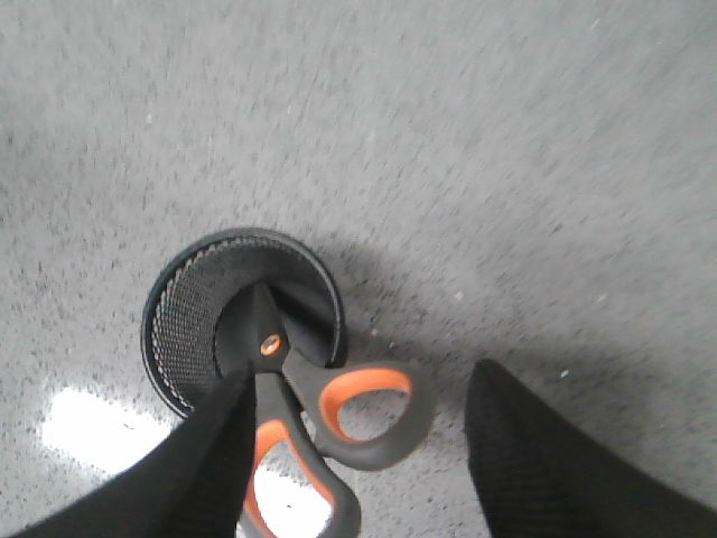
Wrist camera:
How far from the tips of my gripper is the scissors handle located at (322, 389), in millimeters? Answer: roughly 88 millimetres
